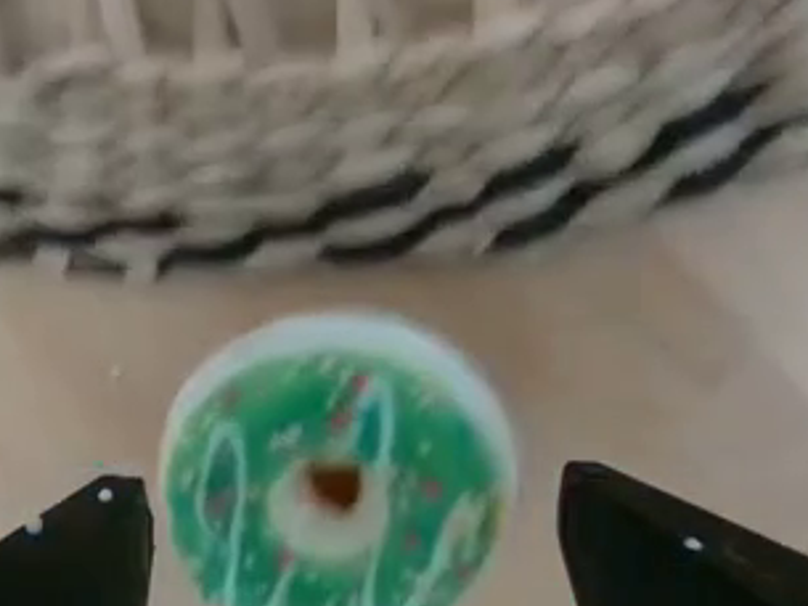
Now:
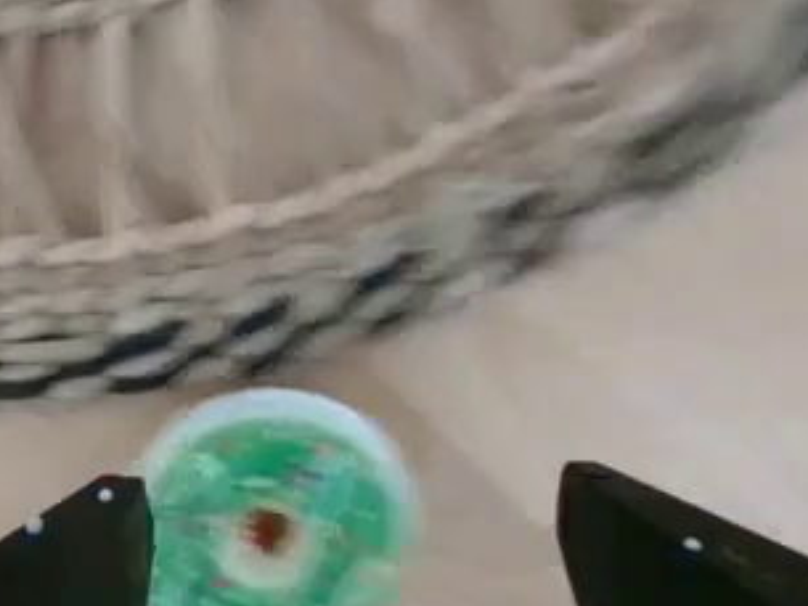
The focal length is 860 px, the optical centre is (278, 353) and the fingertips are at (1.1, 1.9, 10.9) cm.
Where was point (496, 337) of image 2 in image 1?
out of view
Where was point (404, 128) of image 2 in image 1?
out of view
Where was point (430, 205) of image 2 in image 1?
[783, 16]
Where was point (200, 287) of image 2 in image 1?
[456, 124]
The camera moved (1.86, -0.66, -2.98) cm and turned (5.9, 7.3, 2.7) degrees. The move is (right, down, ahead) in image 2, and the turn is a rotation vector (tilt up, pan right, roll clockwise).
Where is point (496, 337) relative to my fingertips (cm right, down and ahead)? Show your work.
Same point in image 1: out of view, so can't triangulate
Estimated depth: about 14.2 cm
Right of the camera = (x - centre x) * depth / focal length = (496 - 278) * 14.2 / 860 = 3.6 cm
Down from the camera = (y - centre y) * depth / focal length = (337 - 353) * 14.2 / 860 = -0.3 cm
From the fingertips = (right, down, depth) - fingertips = (3.6, -0.3, 14.2) - (1.1, 1.9, 10.9) = (2.5, -2.2, 3.3) cm
Between the fingers? no
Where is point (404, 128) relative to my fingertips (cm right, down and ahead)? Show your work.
Same point in image 1: out of view, so can't triangulate
Estimated depth: about 13.1 cm
Right of the camera = (x - centre x) * depth / focal length = (404 - 278) * 13.1 / 860 = 1.9 cm
Down from the camera = (y - centre y) * depth / focal length = (128 - 353) * 13.1 / 860 = -3.4 cm
From the fingertips = (right, down, depth) - fingertips = (1.9, -3.4, 13.1) - (1.1, 1.9, 10.9) = (0.8, -5.3, 2.2) cm
Between the fingers? no
